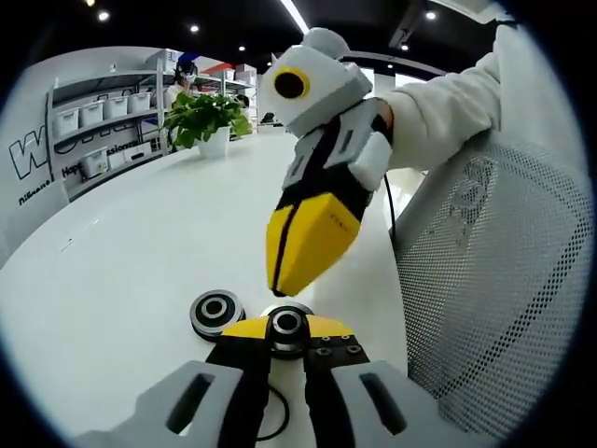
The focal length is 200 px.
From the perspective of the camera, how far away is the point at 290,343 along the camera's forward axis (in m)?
0.11

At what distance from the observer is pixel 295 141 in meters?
1.07

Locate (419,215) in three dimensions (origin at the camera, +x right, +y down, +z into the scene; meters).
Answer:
(0.165, -0.017, 0.222)

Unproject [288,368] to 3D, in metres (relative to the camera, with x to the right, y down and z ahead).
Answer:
(-0.004, 0.095, 0.109)

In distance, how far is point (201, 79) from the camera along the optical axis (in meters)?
2.32

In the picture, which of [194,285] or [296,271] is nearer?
[296,271]

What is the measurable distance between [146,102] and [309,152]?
2.60 m

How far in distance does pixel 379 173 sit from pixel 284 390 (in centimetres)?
14.2

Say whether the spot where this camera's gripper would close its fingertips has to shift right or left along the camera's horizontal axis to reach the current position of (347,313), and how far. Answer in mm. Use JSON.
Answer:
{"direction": "right", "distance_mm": 40}

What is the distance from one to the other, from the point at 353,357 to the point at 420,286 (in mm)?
154

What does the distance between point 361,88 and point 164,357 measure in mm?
245

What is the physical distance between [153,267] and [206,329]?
13.4cm

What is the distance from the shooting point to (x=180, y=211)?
31.6 centimetres

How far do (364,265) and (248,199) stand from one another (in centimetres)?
23.6

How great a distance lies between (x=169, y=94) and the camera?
176.6 cm

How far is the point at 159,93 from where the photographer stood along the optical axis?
1558 mm

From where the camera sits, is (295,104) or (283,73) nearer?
(283,73)

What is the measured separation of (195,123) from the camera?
622mm

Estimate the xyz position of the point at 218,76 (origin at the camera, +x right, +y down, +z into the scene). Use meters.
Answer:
(-1.364, -2.747, 2.592)

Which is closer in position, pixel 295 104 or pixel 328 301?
pixel 295 104

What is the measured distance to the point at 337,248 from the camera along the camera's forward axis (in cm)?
9.3

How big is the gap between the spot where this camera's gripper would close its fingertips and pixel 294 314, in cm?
1.2

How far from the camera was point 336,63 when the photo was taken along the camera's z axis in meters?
0.10

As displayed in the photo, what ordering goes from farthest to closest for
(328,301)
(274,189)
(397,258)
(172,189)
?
(172,189)
(274,189)
(397,258)
(328,301)

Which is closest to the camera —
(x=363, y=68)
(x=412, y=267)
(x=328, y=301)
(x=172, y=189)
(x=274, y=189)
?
(x=328, y=301)

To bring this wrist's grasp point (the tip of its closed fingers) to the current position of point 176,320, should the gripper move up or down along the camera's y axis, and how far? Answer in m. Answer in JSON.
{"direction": "down", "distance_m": 0.021}

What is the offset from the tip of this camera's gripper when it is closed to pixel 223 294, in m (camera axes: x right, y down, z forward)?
(-0.059, -0.007, 0.025)
